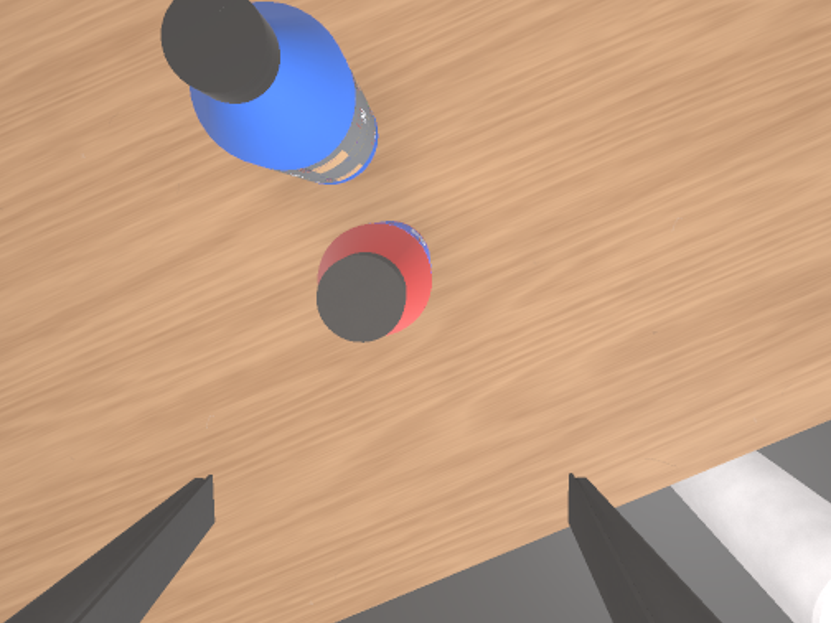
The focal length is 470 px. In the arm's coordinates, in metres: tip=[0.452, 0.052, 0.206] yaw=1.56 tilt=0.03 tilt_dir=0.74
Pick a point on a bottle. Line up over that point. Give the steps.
Bottle: at (371, 282)
Going straight down, the gripper lands at: (414, 311)
Offset right in the picture ≈ -0.010 m
Offset up in the picture ≈ 0.040 m
Picture right, in the arm's axes = (cos(yaw), sin(yaw)) = (cos(1.56), sin(1.56)) = (0.011, 1.000)
Picture up, in the arm's axes = (-sin(yaw), cos(yaw)) = (-1.000, 0.011)
Move = offset right · picture right + offset up · picture up = -0.010 · (0.011, 1.000) + 0.040 · (-1.000, 0.011) = (-0.040, -0.010) m
Goal = tip + move = (0.452, 0.052) + (-0.040, -0.010) = (0.412, 0.042) m
Length of the move = √((-0.040)² + (-0.010)²) = 0.041 m
Lined up to begin with (within 0.02 m)? 0.041 ≥ 0.02, so no
